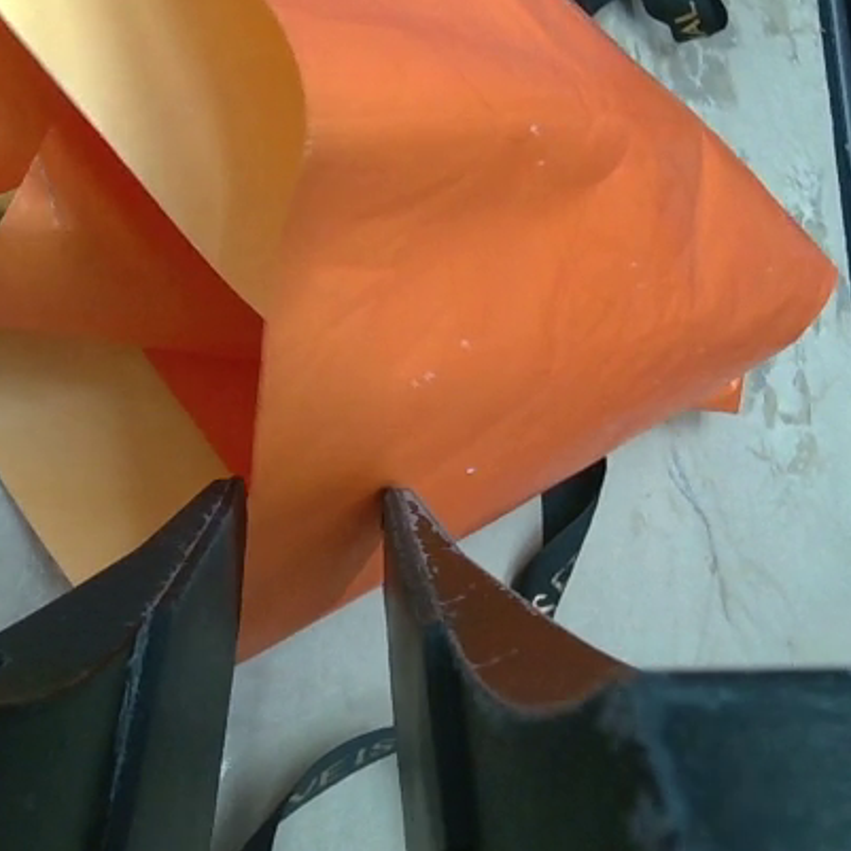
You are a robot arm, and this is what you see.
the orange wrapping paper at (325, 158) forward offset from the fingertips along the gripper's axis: 3cm.
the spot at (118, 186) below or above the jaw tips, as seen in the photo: Above.
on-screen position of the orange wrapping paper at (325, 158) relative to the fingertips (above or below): Above.
